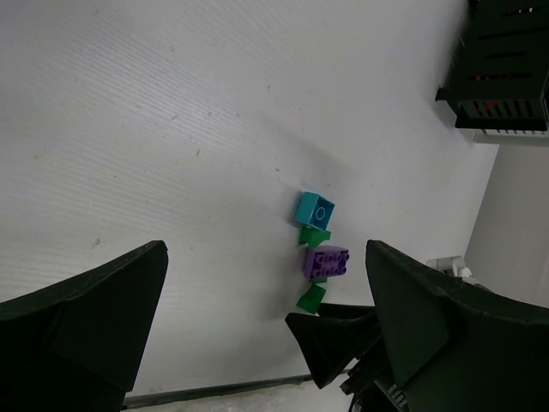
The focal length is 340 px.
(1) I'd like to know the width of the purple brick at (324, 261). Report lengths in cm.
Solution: Approximately 3 centimetres.
